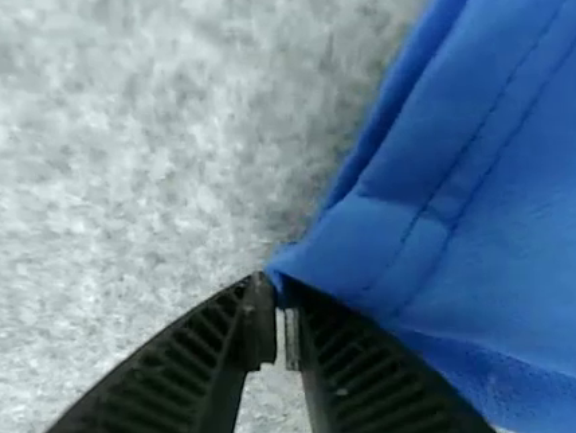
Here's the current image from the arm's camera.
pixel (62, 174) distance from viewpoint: 11.4 centimetres
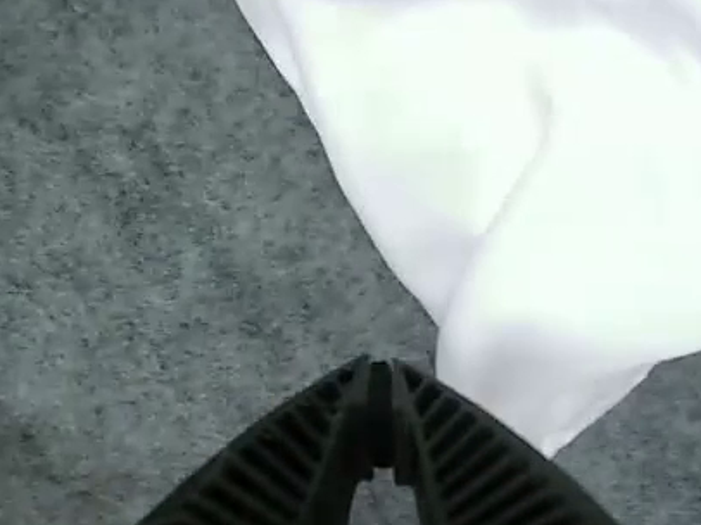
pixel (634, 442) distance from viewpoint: 20.4 centimetres
